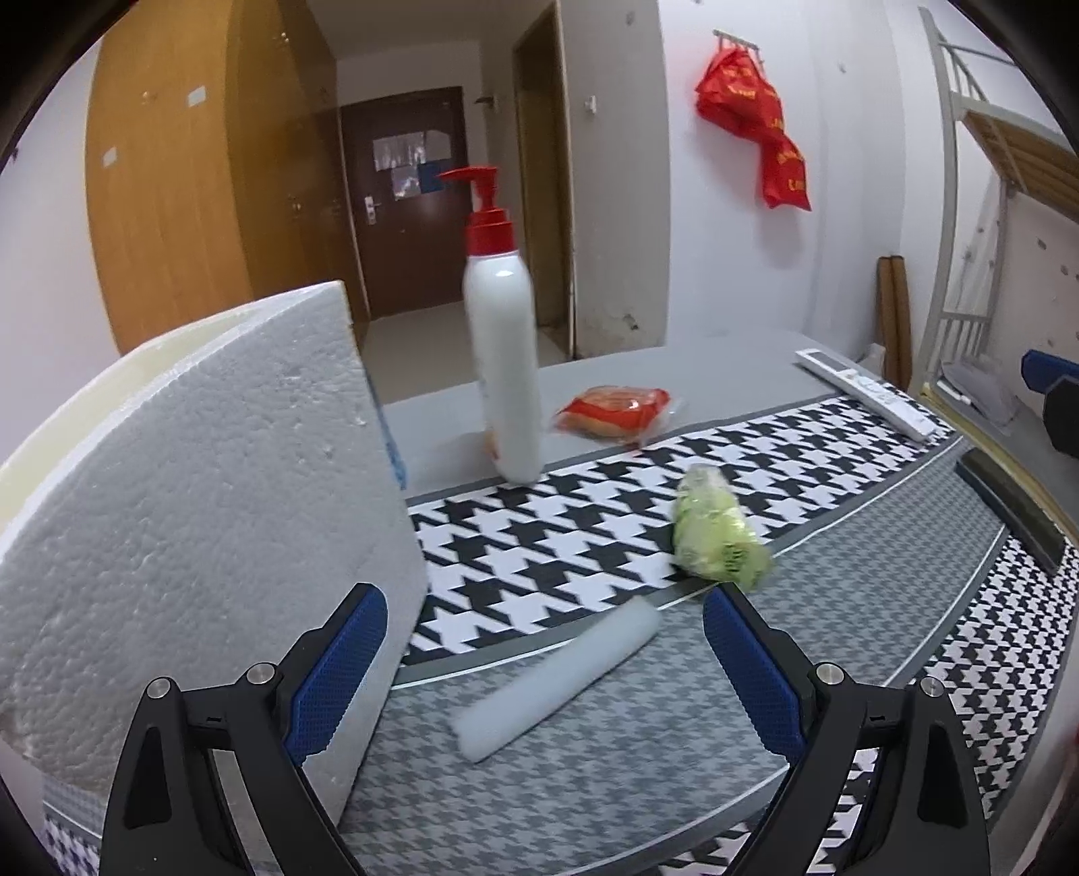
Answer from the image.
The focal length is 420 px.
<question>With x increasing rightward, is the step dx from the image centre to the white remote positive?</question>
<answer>Yes.</answer>
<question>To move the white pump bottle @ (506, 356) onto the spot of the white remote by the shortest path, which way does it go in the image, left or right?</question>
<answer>Right.</answer>
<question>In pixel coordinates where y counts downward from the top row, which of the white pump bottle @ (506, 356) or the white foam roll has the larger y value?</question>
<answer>The white foam roll.</answer>
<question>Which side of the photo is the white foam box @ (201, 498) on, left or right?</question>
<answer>Left.</answer>
